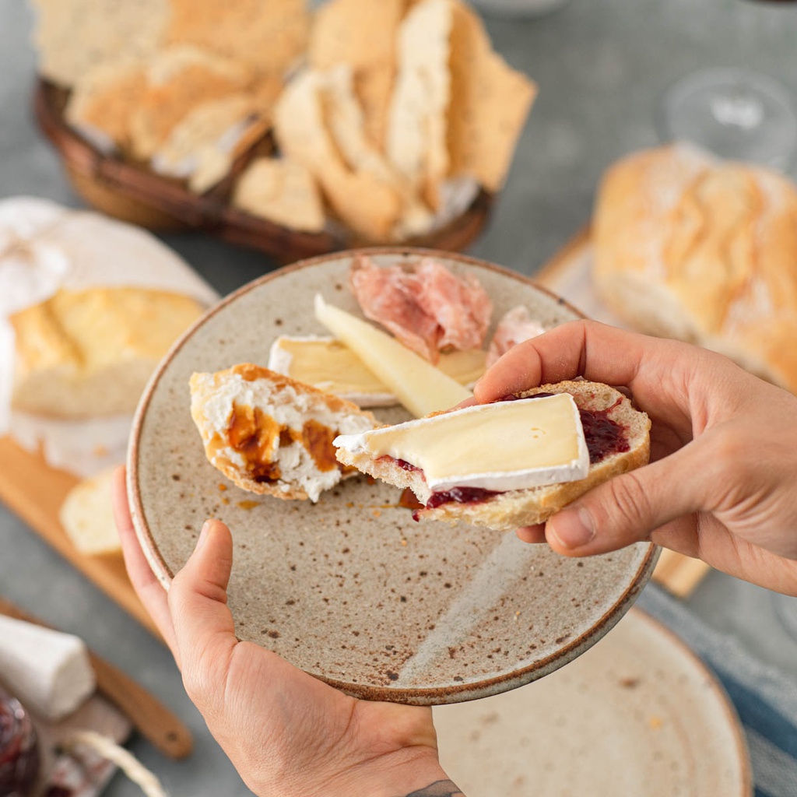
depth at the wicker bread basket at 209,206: 0.774 m
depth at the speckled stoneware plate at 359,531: 0.532 m
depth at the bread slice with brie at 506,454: 0.464 m
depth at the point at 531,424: 0.469 m
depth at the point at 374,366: 0.563 m
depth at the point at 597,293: 0.866 m
